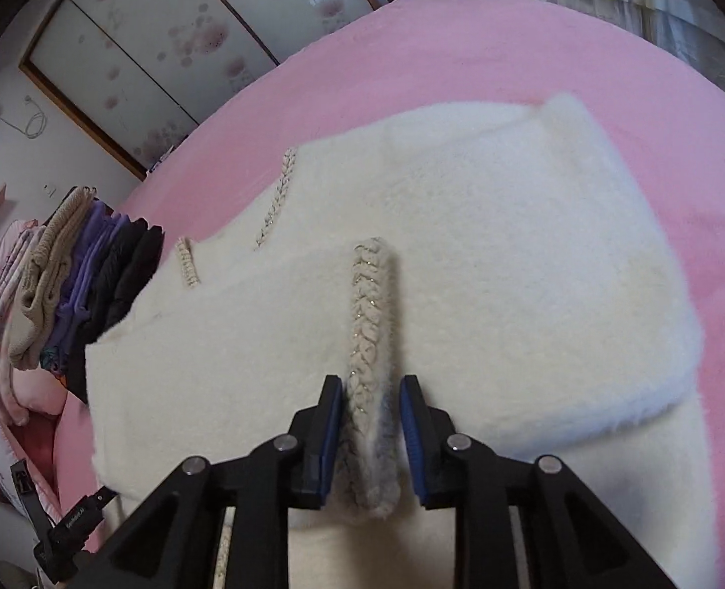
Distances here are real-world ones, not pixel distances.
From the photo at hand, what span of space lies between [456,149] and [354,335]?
135 millimetres

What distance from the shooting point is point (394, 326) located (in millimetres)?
146

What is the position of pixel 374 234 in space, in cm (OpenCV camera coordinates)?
(0.7, -3.6, 18.2)

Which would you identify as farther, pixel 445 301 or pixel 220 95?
pixel 220 95

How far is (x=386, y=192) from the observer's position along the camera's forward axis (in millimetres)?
194

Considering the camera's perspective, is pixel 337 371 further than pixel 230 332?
No

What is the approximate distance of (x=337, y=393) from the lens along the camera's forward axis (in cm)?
10.8

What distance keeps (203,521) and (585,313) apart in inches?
5.54

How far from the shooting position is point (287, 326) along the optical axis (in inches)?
7.27

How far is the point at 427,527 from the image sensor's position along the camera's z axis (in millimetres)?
95

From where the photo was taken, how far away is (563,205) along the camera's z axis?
0.12 m

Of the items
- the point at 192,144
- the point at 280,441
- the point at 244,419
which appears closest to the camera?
the point at 280,441

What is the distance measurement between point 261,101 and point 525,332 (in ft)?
2.68

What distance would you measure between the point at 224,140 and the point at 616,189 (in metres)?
0.73

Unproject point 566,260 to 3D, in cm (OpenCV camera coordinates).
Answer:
(8.7, -1.5, 10.9)

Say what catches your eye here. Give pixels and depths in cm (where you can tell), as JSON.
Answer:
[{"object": "fluffy cream-white sweater", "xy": [468, 241], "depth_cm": 14.2}, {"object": "pink fleece bed cover", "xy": [493, 50]}, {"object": "braided cream trim strip", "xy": [370, 310], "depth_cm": 13.4}]

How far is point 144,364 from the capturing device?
0.867 ft

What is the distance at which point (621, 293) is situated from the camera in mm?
88
